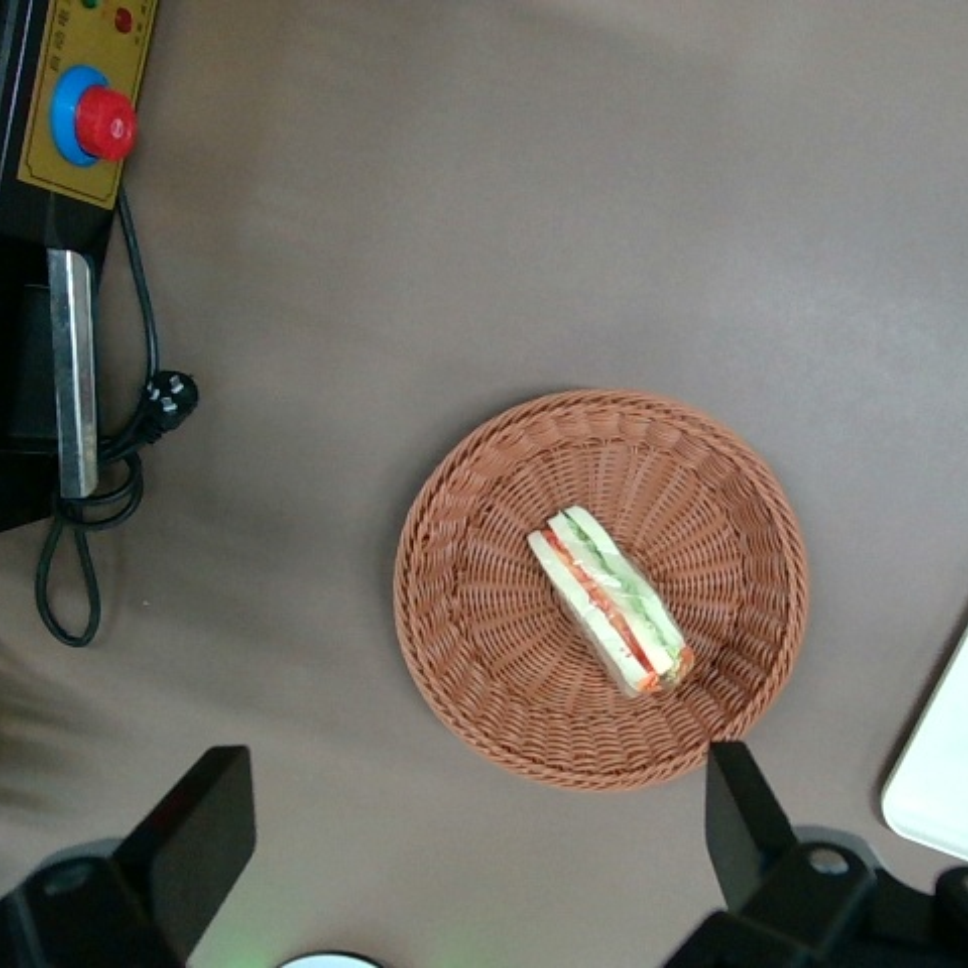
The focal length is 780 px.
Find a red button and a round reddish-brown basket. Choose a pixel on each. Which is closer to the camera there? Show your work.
Red button: at (89, 122), depth ≈ 47.2 cm
Round reddish-brown basket: at (472, 666), depth ≈ 59.4 cm
Comparison: 47.2 < 59.4
Closer to the camera: red button
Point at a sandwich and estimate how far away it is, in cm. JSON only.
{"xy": [608, 603], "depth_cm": 51.1}
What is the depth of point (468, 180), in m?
0.555
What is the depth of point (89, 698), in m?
0.618
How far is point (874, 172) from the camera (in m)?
0.558
